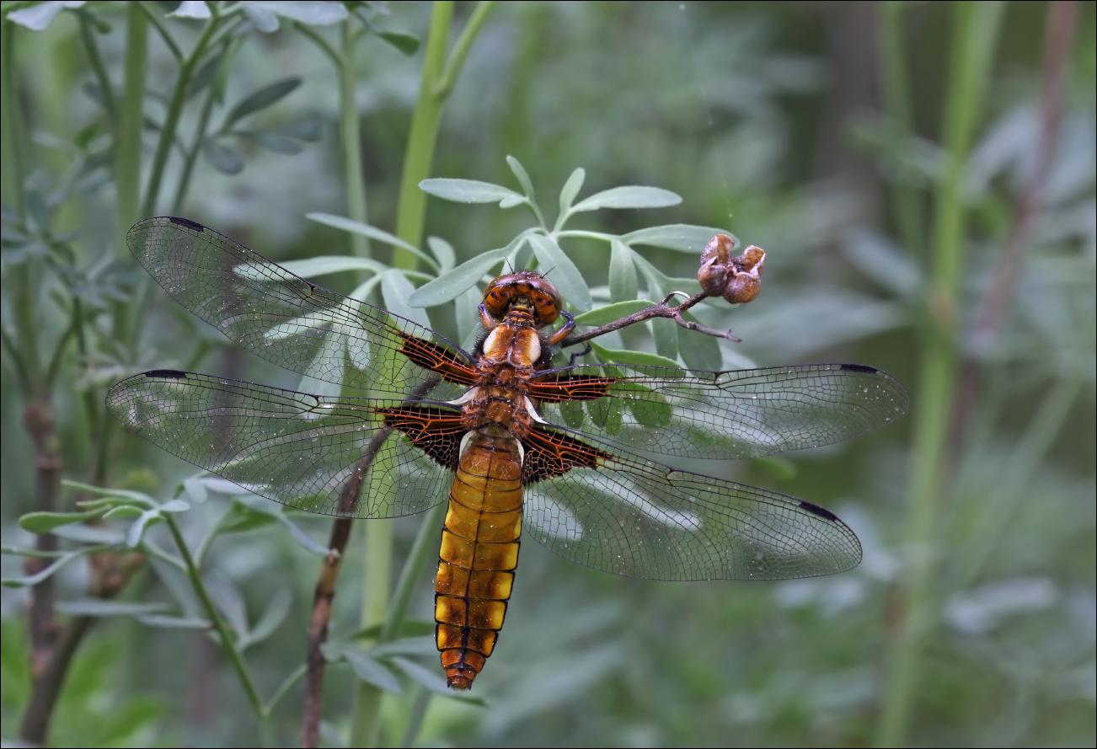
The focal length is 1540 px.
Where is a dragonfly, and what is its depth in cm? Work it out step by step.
Pixel: (496, 431)
Endpoints: (123, 382), (853, 535)
Apparent size = √((853 - 123)² + (535 - 382)²) = 746 px
Actual size ≈ 7.9 cm
Distance = focal length · actual size / apparent size = 1540 · 7.9 / 746 = 16.3 cm
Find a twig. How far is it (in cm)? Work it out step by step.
Pixel: (653, 313)
Endpoints: (565, 338), (741, 338)
Apparent size = 741 - 565 = 176 px
Actual size ≈ 1.7 cm
Distance = focal length · actual size / apparent size = 1540 · 1.7 / 176 = 14.9 cm
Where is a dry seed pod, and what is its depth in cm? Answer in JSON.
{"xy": [730, 270], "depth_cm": 14.4}
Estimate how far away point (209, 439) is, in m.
0.161
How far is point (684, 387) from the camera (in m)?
0.159
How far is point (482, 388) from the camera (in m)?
0.169
